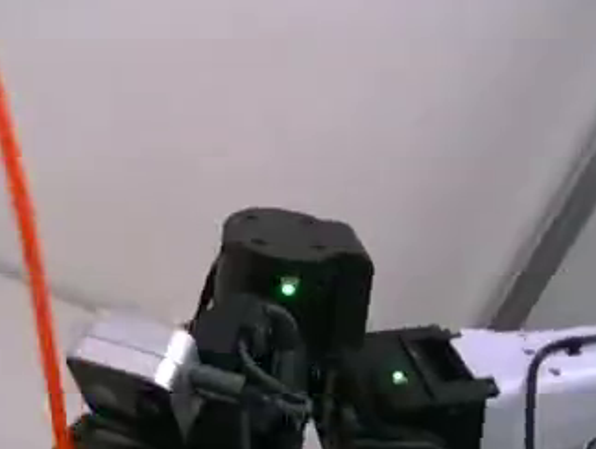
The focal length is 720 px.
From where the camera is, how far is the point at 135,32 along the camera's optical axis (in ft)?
2.992

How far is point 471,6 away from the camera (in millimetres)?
901

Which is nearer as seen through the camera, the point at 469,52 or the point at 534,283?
the point at 469,52

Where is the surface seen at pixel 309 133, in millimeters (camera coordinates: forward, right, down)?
(958, 13, -119)

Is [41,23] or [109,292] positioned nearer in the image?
[41,23]

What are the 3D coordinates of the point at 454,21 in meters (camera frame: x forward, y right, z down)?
(0.907, 0.190, -0.249)

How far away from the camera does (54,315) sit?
3.265 ft

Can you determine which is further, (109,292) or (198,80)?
(109,292)

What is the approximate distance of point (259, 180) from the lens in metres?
0.981

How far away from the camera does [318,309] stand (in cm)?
33.6

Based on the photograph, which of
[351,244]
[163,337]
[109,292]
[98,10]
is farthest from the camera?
[109,292]

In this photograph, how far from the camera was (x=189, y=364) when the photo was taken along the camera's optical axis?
0.243 metres

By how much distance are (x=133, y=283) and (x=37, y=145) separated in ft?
0.789

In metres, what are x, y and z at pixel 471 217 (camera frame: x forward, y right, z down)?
(0.995, 0.229, -0.010)

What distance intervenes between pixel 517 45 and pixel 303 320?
691 millimetres

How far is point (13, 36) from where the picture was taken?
91.3cm

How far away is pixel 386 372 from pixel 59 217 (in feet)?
2.448

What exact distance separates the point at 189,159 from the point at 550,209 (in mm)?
479

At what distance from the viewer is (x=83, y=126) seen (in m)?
0.956

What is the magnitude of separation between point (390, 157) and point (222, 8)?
29.1 cm

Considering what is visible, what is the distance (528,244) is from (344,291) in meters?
0.712

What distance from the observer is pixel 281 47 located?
3.014 feet

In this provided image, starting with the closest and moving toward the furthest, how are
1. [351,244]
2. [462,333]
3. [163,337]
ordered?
1. [163,337]
2. [351,244]
3. [462,333]
